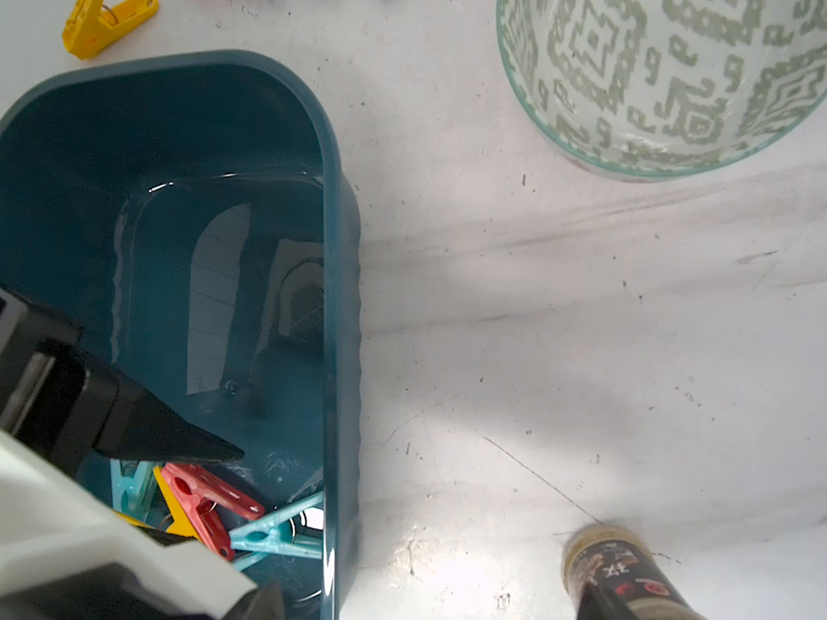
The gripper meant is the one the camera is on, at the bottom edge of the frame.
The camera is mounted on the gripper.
Looking at the image, how far left or right of the fingertips is the red clothespin near [201, 489]?
[a] 11 cm to the left
[b] 11 cm to the right
=> a
How far is the light blue clothespin near [262, 536] from where the fingertips are?
[a] 33 cm
[b] 15 cm
=> b
You're looking through the wrist camera. How would you move to aim straight at the yellow clothespin near [99, 25]?
[a] 19 cm to the right, 13 cm up
[b] 19 cm to the left, 13 cm down
[c] 19 cm to the right, 13 cm down
[d] 19 cm to the left, 13 cm up
=> d
